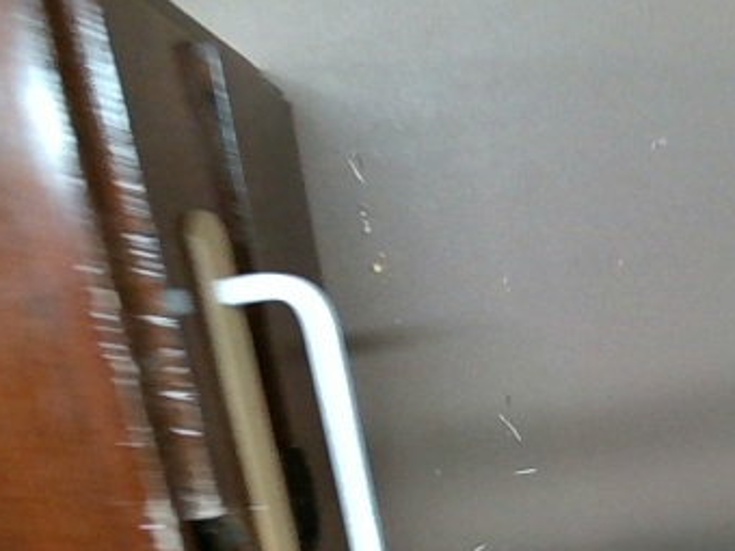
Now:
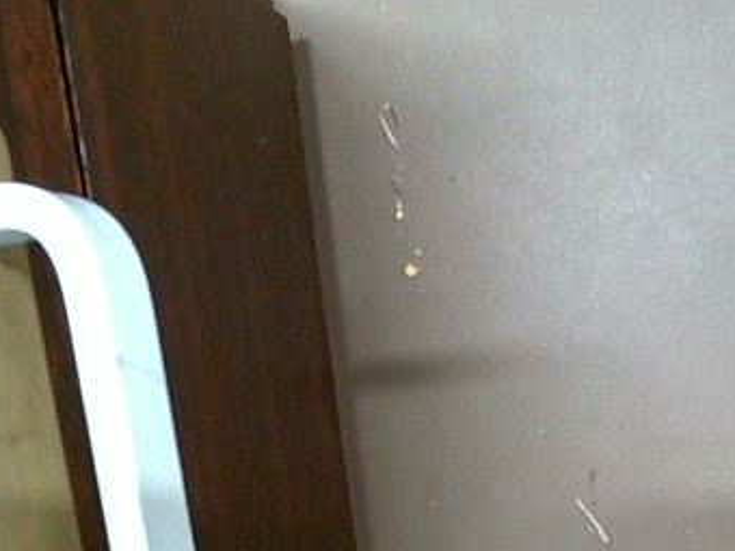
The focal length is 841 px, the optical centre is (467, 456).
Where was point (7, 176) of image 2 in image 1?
[244, 255]
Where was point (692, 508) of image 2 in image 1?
[571, 413]
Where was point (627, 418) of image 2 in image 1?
[529, 360]
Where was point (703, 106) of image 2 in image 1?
[567, 164]
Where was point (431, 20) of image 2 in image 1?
[384, 97]
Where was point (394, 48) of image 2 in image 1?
[357, 115]
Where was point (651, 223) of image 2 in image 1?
[538, 237]
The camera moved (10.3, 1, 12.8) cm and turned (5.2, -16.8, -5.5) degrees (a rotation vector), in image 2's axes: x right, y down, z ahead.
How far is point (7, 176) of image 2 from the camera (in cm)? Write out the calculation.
In image 1: (244, 255)
Lens distortion: small
Corrected for the turn = (244, 255) rotated by (-5.2, 16.8, 5.5) degrees = (513, 331)
Disparity in x = 513 − 7 = 506 px
Pixels from centre = 513 − 467 = 46 px
Depth = (focal length × move right − pixels from centre × move ahead) / disparity = (841 × 10.3 − 46 × 12.8) / 506 = (8662.3 − 588.8) / 506 = 8073.5 / 506 = 16.0 cm
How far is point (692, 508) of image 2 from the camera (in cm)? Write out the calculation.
In image 1: (571, 413)
Lens distortion: small
Corrected for the turn = (571, 413) rotated by (-5.2, 16.8, 5.5) degrees = (839, 513)
Disparity in x = 839 − 692 = 147 px
Pixels from centre = 839 − 467 = 372 px
Depth = (focal length × move right − pixels from centre × move ahead) / disparity = (841 × 10.3 − 372 × 12.8) / 147 = (8662.3 − 4761.6) / 147 = 3900.7 / 147 = 26.5 cm
